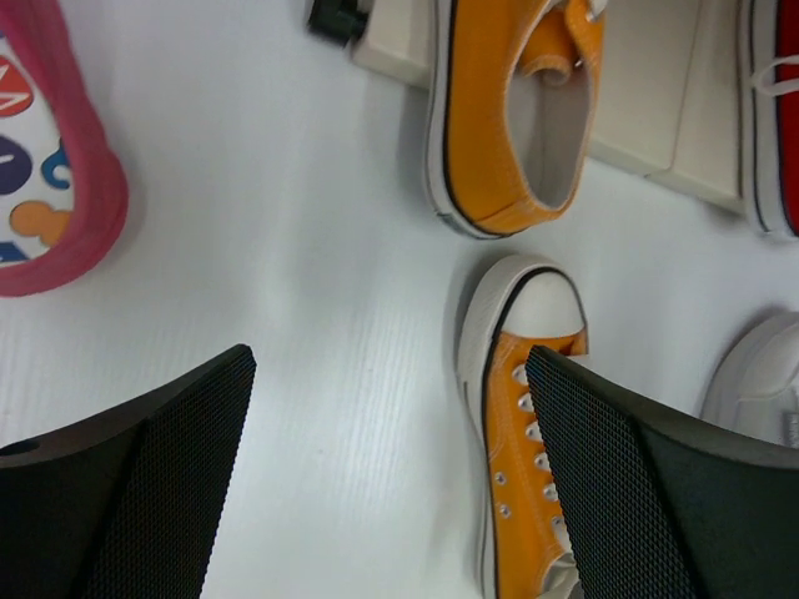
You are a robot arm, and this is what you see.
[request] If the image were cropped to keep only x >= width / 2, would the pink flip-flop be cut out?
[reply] yes
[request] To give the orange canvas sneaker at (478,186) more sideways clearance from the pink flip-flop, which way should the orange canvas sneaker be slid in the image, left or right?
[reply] right
